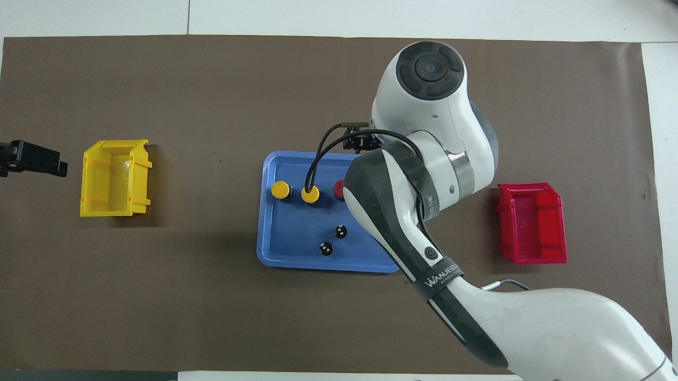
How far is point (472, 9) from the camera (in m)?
0.913
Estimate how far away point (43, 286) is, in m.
0.836
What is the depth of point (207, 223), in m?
0.849
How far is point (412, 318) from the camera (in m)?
0.821
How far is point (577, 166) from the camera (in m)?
0.859
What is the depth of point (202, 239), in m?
0.844
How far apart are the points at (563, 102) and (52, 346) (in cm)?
131.7
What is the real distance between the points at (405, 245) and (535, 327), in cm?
13.1
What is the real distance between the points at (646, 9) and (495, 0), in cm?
38.0
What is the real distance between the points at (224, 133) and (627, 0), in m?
1.065
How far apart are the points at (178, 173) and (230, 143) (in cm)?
14.0
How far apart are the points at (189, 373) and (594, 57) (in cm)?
120.6
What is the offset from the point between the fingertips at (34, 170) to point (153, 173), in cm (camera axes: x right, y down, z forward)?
1.1, -1.0, 31.9
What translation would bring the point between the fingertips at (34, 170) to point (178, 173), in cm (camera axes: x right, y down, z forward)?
7.0, -1.0, 31.8
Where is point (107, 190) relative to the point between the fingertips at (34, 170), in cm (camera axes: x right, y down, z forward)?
-9.2, 2.9, 31.3
